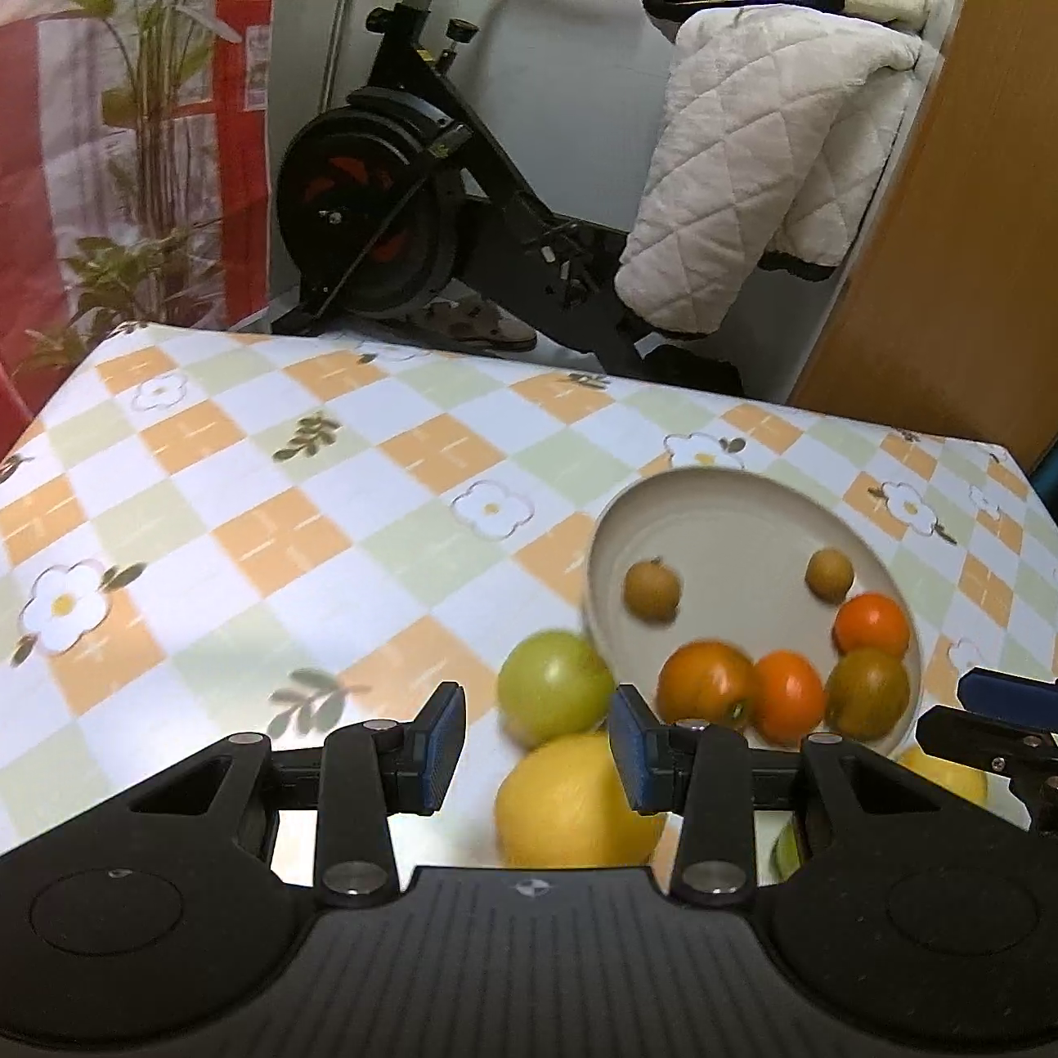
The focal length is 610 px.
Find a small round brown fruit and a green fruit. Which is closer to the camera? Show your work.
Small round brown fruit: pixel (654, 588), depth ~ 29.0 cm
Green fruit: pixel (554, 684), depth ~ 22.8 cm
Comparison: 22.8 < 29.0
Closer: green fruit
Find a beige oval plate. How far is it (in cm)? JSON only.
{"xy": [741, 536], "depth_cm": 34.6}
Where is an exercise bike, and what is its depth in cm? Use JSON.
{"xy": [377, 212], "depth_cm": 101.9}
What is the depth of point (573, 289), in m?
1.011
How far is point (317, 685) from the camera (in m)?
0.251
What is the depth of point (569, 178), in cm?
113.4
